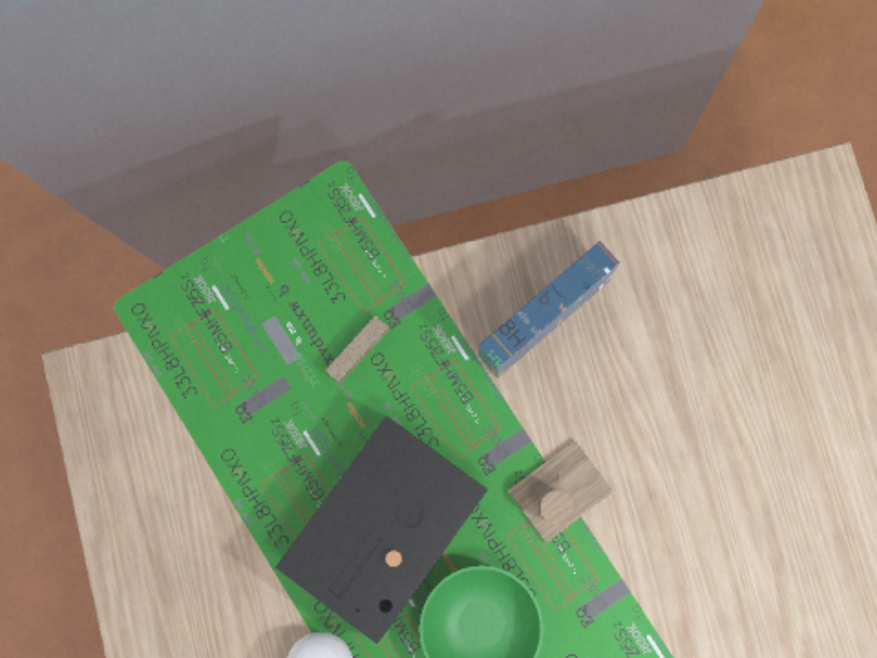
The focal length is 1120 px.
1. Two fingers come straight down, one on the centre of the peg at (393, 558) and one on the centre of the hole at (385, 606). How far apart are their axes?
about 0.047 m
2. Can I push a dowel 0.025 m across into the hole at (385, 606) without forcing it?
nope
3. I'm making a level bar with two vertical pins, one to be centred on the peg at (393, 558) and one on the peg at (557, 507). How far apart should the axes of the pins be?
about 0.168 m
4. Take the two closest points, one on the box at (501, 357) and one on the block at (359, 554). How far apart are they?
about 0.101 m
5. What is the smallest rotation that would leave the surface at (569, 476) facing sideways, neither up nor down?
about 89°
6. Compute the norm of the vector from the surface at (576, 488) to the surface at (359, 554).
about 0.236 m
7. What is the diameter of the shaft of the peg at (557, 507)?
about 0.034 m
